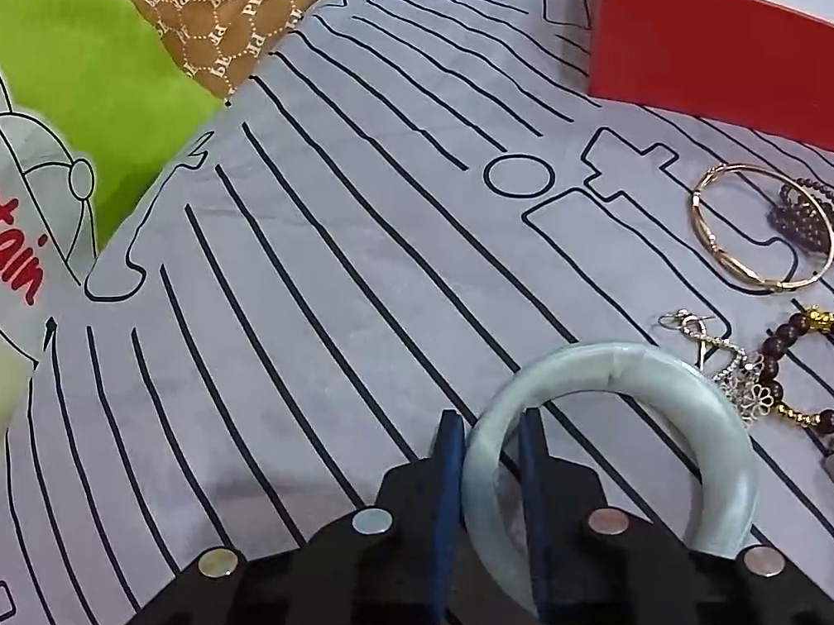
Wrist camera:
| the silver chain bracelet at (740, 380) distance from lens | 139 millimeters |
